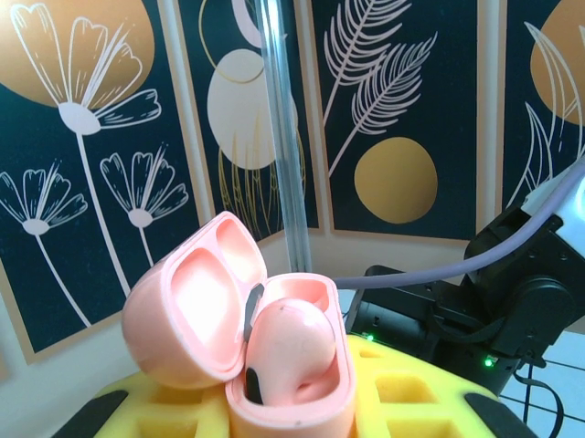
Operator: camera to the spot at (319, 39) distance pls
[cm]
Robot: Its depth is about 75.0 centimetres.
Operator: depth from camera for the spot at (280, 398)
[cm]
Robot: It's roughly 6.1 centimetres from the lens.
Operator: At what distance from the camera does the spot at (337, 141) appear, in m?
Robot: Maybe 0.795 metres.
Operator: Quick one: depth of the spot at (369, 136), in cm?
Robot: Maybe 74.8 centimetres.
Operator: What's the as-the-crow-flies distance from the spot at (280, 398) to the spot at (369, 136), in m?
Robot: It comes to 0.736 metres.
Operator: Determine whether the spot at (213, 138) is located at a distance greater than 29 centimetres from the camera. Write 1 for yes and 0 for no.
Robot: 1
